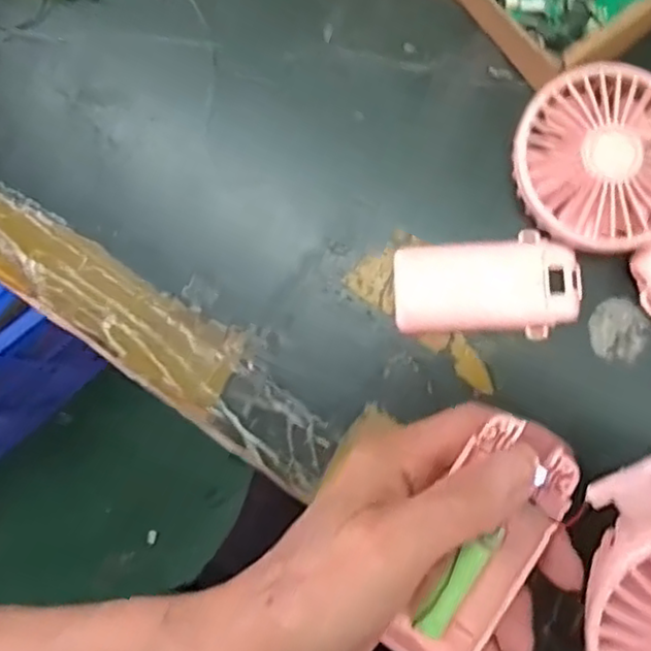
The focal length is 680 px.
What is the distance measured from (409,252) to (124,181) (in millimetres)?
166

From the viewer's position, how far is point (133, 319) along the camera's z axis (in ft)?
1.233

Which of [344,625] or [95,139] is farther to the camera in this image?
[95,139]

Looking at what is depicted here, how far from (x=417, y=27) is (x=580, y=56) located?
102 mm

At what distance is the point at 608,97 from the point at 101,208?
27.8cm

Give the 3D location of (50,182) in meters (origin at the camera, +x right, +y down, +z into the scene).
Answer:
(-0.151, -0.084, 0.400)

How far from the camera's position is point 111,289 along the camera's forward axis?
0.380 meters

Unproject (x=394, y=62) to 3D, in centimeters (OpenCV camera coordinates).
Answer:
(3.8, -14.8, 36.0)

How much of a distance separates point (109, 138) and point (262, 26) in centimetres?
10.7

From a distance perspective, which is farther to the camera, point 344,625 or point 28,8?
point 28,8

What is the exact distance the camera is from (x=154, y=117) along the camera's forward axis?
15.35 inches

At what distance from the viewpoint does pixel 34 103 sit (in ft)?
1.295

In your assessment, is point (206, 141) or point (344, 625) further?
point (206, 141)

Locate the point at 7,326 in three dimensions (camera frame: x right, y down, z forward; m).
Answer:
(-0.335, -0.008, 0.804)

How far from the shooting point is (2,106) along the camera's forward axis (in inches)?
15.62

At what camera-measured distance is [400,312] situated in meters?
0.349

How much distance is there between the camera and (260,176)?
38.4cm

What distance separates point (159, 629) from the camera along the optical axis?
0.903ft

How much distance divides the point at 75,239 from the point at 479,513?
259 millimetres

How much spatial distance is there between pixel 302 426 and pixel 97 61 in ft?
0.768

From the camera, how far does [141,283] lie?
378 mm
